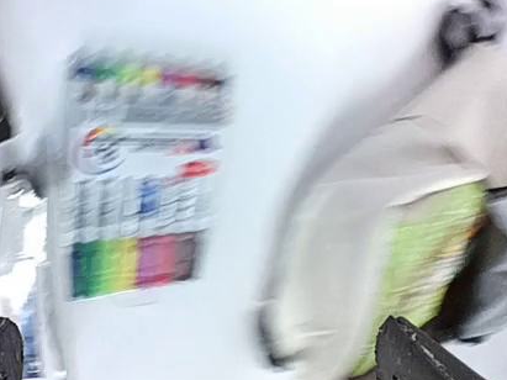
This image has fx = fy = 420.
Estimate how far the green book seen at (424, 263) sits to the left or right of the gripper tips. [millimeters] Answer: right 198 millimeters
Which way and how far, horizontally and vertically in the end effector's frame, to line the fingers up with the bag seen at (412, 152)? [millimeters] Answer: right 160 millimeters; down 56 millimeters
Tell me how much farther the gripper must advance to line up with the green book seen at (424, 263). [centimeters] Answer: 18.6 centimeters
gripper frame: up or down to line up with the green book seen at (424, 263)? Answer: down
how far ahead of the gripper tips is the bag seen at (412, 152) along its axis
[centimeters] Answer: 19.9 centimeters
